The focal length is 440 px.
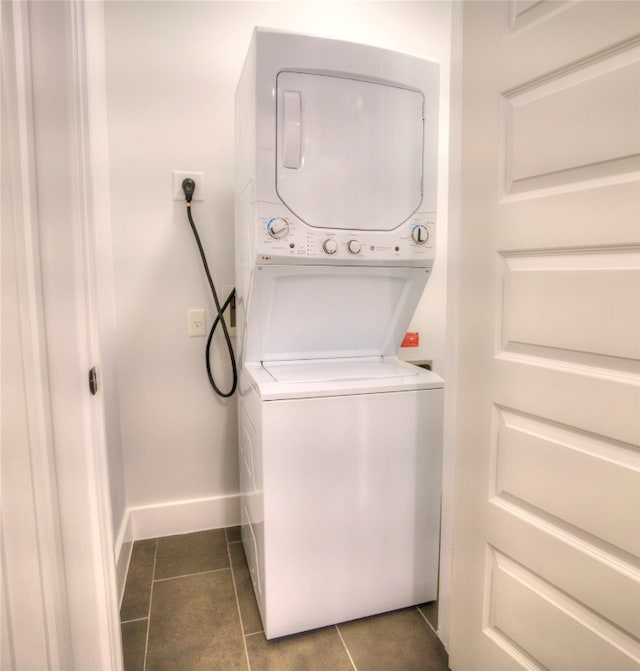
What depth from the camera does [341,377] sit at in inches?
56.2

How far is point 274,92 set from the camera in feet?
4.20

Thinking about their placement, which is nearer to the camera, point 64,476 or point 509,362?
point 64,476

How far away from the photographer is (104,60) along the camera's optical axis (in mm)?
1711

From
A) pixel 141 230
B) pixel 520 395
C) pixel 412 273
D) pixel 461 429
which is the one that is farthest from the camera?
pixel 141 230

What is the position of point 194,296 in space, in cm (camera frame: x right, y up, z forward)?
(-55, 17, 191)

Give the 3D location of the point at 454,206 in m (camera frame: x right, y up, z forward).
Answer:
(0.37, 0.36, 1.21)

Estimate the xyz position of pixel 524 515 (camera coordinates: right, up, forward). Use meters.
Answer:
(0.49, -0.43, 1.05)

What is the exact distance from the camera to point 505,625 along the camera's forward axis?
43.8 inches

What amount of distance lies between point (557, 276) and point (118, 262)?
1.62 m

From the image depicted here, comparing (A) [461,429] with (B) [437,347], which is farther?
(B) [437,347]

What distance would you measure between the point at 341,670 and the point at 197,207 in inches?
68.9

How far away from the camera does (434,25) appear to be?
2.09 meters

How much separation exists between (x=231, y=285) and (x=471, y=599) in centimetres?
145

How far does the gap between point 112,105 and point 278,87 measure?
2.85 ft

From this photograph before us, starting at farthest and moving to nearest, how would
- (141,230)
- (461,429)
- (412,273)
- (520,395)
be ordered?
(141,230) > (412,273) > (461,429) > (520,395)

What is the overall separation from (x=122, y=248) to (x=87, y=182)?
3.27 feet

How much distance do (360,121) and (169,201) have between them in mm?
906

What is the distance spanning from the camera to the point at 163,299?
73.8 inches

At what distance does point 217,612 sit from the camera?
1.51m

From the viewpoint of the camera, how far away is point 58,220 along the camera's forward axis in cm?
84

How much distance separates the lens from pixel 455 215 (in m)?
1.20
